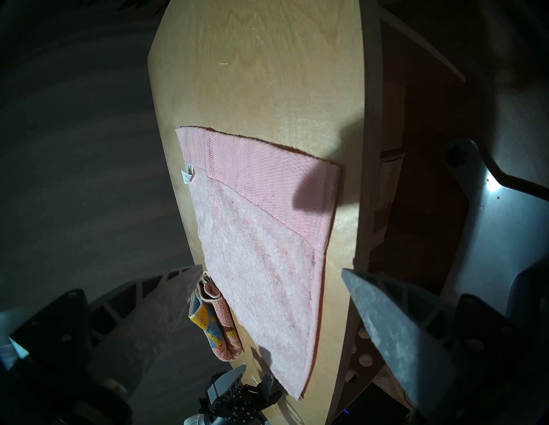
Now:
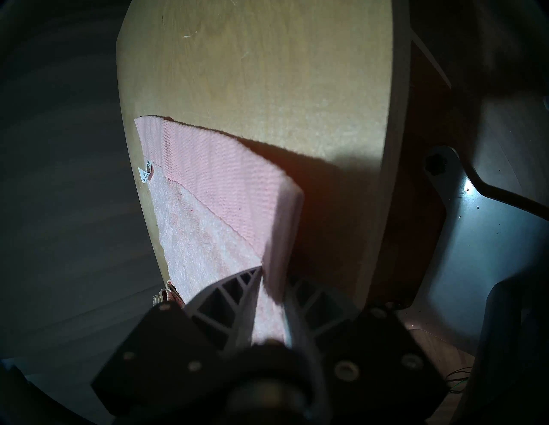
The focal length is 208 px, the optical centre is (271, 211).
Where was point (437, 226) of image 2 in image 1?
[461, 218]
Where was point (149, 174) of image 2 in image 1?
[191, 176]
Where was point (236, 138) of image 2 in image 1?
[270, 143]
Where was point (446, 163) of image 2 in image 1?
[465, 155]
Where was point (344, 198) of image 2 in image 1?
[343, 176]
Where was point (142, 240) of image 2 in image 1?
[176, 241]
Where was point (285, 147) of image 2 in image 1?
[303, 146]
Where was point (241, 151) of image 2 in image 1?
[272, 151]
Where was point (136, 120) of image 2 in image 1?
[178, 130]
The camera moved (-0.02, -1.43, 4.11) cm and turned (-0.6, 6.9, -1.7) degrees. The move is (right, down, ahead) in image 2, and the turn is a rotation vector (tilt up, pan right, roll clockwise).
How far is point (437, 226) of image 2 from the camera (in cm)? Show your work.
Match in image 1: (461, 218)
Lens distortion: too large to triangulate
Depth: about 60.5 cm
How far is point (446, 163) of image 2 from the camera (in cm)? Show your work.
Match in image 1: (465, 155)
Lens distortion: too large to triangulate
Depth: about 51.4 cm
